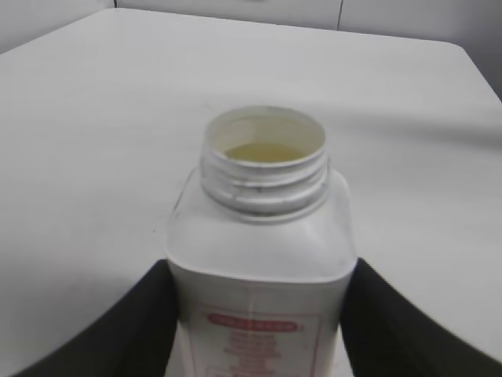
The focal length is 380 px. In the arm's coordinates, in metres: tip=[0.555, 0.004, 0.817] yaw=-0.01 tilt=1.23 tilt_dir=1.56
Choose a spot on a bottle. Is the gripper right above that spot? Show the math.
Bottle: at (262, 258)
Where the gripper would land: (259, 289)
Offset right in the image ≈ 0.000 m
Offset up in the image ≈ -0.006 m, after correcting for the viewing angle (in raw pixels, the point is above the landing spot)
Image right, in the arm's axes = (cos(yaw), sin(yaw)) = (cos(-0.01), sin(-0.01)) = (1.000, -0.010)
Image up, in the arm's axes = (-sin(yaw), cos(yaw)) = (0.010, 1.000)
Move = offset right × image right + offset up × image up = 0.000 × (1.000, -0.010) + (-0.006) × (0.010, 1.000) = (0.000, -0.006) m
Target = tip + move = (0.555, 0.004) + (0.000, -0.006) = (0.555, -0.002) m
Length of the move = √(0.000² + (-0.006)²) = 0.006 m
Lined up (within 0.02 m)? 0.006 < 0.02, so yes
